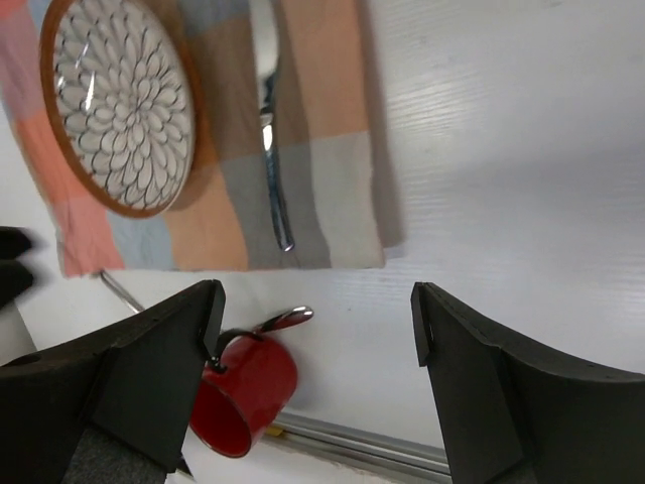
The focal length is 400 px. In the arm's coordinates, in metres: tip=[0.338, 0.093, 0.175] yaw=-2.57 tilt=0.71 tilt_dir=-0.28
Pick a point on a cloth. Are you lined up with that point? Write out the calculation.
Cloth: pixel (218, 227)
Going straight down, the gripper lands at: (435, 198)
Gap right in the image ≈ -0.200 m
Gap up in the image ≈ -0.051 m
Image right, in the arm's axes = (cos(yaw), sin(yaw)) = (cos(-2.57), sin(-2.57)) = (-0.841, -0.541)
Image up, in the arm's axes = (-sin(yaw), cos(yaw)) = (0.541, -0.841)
Move = gap right × image right + gap up × image up = -0.200 × (-0.841, -0.541) + (-0.051) × (0.541, -0.841) = (0.141, 0.151) m
Target = tip + move = (0.338, 0.093) + (0.141, 0.151) = (0.479, 0.244) m
Length of the move = √(0.141² + 0.151²) = 0.207 m
Lined up (within 0.02 m)? 0.207 ≥ 0.02, so no
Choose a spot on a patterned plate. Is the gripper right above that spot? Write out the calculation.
Patterned plate: pixel (115, 81)
Going straight down, the gripper lands at: (435, 198)
Gap right in the image ≈ -0.313 m
Gap up in the image ≈ 0.081 m
Image right, in the arm's axes = (cos(yaw), sin(yaw)) = (cos(-2.57), sin(-2.57)) = (-0.841, -0.541)
Image up, in the arm's axes = (-sin(yaw), cos(yaw)) = (0.541, -0.841)
Move = gap right × image right + gap up × image up = -0.313 × (-0.841, -0.541) + 0.081 × (0.541, -0.841) = (0.307, 0.101) m
Target = tip + move = (0.338, 0.093) + (0.307, 0.101) = (0.645, 0.194) m
Length of the move = √(0.307² + 0.101²) = 0.323 m
Lined up (within 0.02 m)? 0.323 ≥ 0.02, so no
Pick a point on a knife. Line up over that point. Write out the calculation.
Knife: pixel (263, 17)
Going straight down, the gripper lands at: (435, 198)
Gap right in the image ≈ -0.132 m
Gap up in the image ≈ 0.122 m
Image right, in the arm's axes = (cos(yaw), sin(yaw)) = (cos(-2.57), sin(-2.57)) = (-0.841, -0.541)
Image up, in the arm's axes = (-sin(yaw), cos(yaw)) = (0.541, -0.841)
Move = gap right × image right + gap up × image up = -0.132 × (-0.841, -0.541) + 0.122 × (0.541, -0.841) = (0.177, -0.031) m
Target = tip + move = (0.338, 0.093) + (0.177, -0.031) = (0.515, 0.062) m
Length of the move = √(0.177² + (-0.031)²) = 0.180 m
Lined up before the move (within 0.02 m)? 0.180 ≥ 0.02, so no
